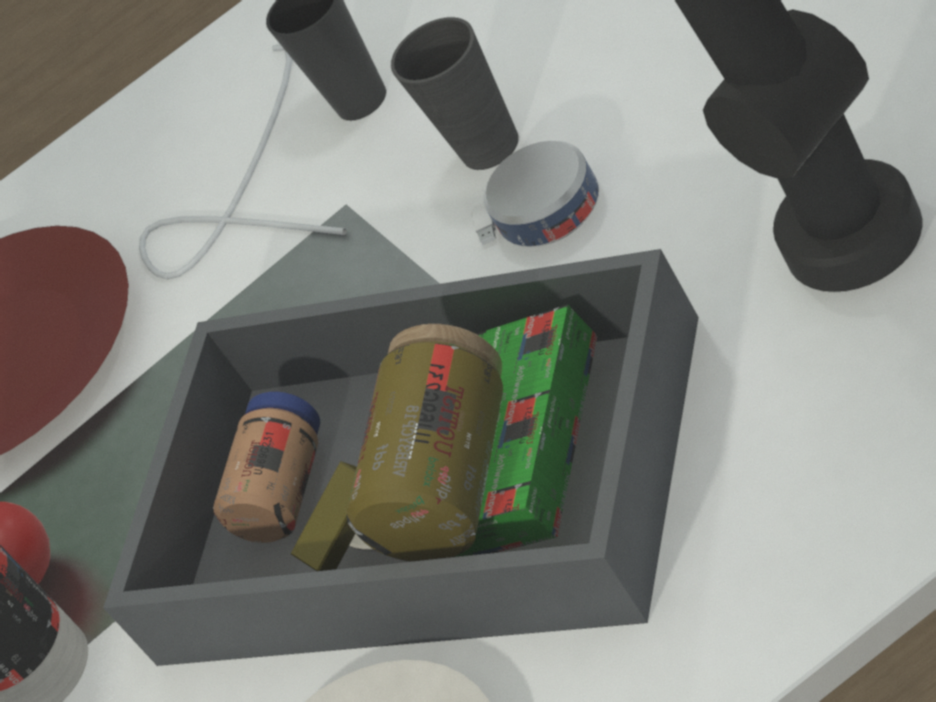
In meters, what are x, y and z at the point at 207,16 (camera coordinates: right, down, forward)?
(-0.403, -0.516, 3.796)

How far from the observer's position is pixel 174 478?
70.27 inches

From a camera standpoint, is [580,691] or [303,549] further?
[303,549]

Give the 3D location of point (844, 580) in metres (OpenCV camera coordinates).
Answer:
(0.237, 0.145, 1.546)

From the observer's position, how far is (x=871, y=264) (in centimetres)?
168.1

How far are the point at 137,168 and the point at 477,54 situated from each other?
40.9 centimetres

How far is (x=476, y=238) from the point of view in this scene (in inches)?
75.10

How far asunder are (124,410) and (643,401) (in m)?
0.505

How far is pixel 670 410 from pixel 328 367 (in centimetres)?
30.5

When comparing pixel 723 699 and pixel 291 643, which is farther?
pixel 291 643

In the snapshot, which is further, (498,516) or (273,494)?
(273,494)

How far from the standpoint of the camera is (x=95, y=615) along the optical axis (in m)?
1.817

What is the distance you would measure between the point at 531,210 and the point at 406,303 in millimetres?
134

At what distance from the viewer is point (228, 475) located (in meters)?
1.761

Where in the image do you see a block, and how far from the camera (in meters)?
(328, 524), 1.696 meters

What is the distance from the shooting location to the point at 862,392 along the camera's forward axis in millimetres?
1640

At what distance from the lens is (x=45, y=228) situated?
6.966 ft

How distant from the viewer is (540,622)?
161.4 centimetres
